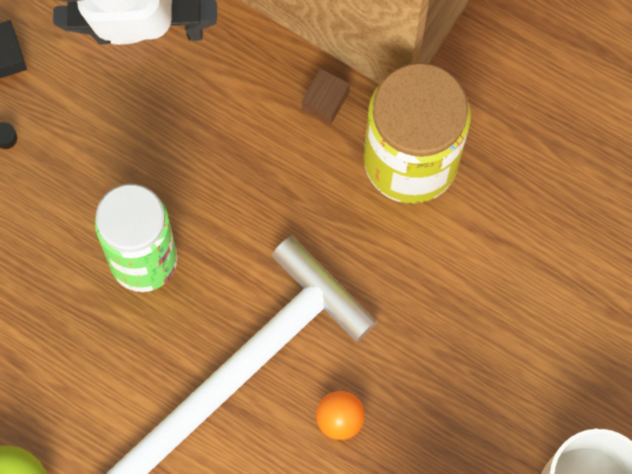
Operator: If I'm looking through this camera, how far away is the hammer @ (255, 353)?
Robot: Estimated at 1.78 m.
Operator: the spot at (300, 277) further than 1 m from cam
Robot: yes
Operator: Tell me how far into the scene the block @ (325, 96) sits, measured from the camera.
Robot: I'd say 1.84 m.
